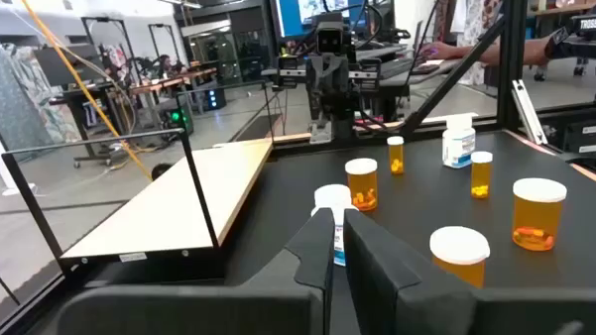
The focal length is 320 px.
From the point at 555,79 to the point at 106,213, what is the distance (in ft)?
18.639

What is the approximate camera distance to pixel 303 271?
6.4 centimetres

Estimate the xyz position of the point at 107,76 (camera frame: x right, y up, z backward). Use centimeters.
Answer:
(-238.3, 113.6, -406.2)

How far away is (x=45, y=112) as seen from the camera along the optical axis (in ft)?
14.015

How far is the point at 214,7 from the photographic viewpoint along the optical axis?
15.435ft

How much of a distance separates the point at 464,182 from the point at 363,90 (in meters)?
0.233

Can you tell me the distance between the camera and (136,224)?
43.7 centimetres

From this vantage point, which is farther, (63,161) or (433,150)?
(63,161)

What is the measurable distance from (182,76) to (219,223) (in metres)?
4.878

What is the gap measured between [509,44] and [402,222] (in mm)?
480

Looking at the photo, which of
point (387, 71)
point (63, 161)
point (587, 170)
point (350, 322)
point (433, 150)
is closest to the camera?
point (350, 322)

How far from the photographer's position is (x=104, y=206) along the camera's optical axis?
2.855 metres

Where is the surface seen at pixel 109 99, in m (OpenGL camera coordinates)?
(-2.467, 0.890, -4.250)

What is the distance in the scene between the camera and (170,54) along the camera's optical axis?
4.876 m

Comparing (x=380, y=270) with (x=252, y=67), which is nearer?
(x=380, y=270)

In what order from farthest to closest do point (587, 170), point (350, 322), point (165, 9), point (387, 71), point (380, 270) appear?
point (165, 9)
point (387, 71)
point (587, 170)
point (350, 322)
point (380, 270)

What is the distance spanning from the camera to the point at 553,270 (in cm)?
30.2

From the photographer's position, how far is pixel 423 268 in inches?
2.53

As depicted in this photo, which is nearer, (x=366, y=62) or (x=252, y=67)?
(x=366, y=62)

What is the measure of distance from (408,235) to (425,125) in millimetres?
418

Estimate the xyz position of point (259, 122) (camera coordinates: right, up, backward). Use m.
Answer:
(-0.567, 0.664, -4.762)

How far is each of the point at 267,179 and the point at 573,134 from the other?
2.155 ft

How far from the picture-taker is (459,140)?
1.726ft
